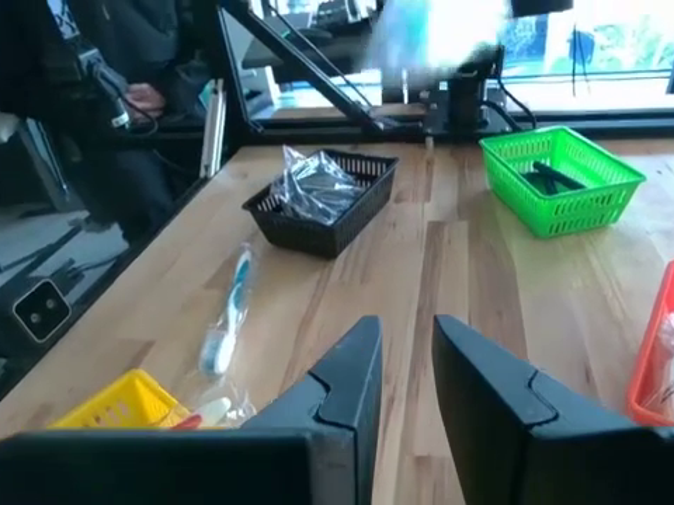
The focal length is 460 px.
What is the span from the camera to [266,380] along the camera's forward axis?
34.8 cm

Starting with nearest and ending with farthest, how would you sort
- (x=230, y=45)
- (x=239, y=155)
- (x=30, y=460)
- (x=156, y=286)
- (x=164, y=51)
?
(x=30, y=460) → (x=156, y=286) → (x=230, y=45) → (x=239, y=155) → (x=164, y=51)

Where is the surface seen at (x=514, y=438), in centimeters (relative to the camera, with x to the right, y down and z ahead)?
(2.4, 2.5, 5.9)

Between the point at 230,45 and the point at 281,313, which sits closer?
the point at 281,313

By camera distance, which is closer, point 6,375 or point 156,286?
point 6,375

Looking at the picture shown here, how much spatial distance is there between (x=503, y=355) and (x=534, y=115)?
0.692m

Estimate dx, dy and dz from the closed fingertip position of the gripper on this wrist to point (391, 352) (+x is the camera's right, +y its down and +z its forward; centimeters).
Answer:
(2.4, 6.0, 24.5)

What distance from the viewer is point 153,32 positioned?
128.3 centimetres

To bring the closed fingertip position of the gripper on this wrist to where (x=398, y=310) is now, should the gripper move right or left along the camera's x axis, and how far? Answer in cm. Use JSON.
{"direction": "right", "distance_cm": 3.5}

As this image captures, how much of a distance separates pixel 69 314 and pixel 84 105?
1.641 ft

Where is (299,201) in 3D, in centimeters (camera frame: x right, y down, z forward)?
(-3.6, -5.1, 45.1)

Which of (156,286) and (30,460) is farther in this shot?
(156,286)

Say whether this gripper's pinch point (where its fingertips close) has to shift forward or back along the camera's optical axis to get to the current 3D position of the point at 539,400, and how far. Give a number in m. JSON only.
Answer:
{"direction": "back", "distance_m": 0.046}

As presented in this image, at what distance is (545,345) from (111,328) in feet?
1.221

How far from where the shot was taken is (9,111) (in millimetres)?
1219

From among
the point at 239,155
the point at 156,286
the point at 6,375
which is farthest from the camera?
the point at 239,155

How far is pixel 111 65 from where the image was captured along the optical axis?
1234 millimetres

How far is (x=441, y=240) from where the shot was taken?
0.466 meters

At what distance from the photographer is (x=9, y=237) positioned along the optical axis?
2262 mm

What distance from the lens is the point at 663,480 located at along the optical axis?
1.33 inches

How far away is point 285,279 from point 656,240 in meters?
0.364

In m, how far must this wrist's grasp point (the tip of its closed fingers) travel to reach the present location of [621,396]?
0.264

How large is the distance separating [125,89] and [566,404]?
88.1 centimetres

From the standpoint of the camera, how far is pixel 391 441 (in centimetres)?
29.1

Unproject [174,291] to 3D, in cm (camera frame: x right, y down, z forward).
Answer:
(-15.8, 3.8, 45.6)

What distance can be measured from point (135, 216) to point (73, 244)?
103.4 cm

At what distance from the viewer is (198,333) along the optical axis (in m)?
0.403
